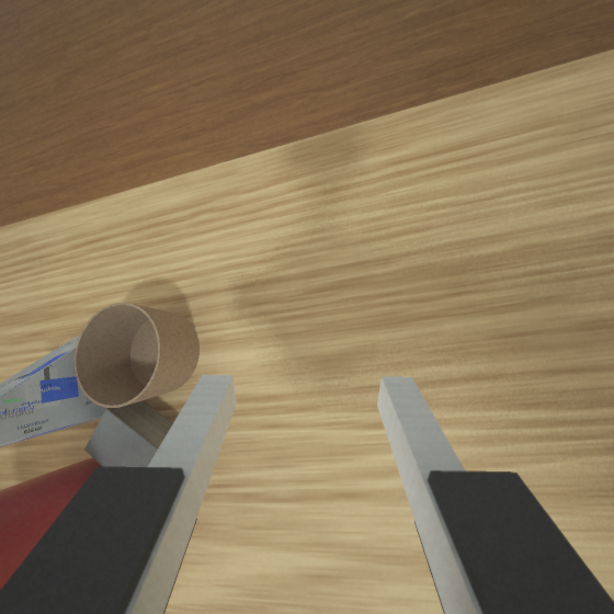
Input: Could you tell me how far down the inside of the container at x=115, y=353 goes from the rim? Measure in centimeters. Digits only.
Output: 4.1
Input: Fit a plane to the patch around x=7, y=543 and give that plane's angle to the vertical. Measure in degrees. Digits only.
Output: 1
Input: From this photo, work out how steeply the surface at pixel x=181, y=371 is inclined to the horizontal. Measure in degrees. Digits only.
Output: 87
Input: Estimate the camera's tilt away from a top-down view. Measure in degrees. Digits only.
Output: 15
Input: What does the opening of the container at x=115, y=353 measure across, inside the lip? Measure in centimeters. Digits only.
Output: 6.7
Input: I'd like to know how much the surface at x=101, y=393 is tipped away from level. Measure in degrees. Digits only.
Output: 88
